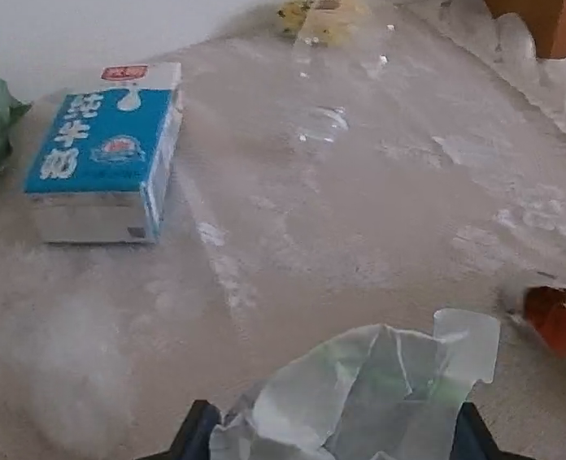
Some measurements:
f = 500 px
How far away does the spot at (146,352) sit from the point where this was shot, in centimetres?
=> Its depth is about 21.3 centimetres.
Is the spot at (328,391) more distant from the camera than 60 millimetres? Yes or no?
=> Yes.
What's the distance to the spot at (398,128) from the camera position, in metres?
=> The camera is 0.316 metres from the spot at (398,128).
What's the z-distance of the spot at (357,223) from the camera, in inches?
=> The spot at (357,223) sits about 10.4 inches away.
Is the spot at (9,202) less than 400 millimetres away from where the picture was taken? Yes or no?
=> Yes.
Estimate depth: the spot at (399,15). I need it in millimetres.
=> Somewhere near 421 millimetres.
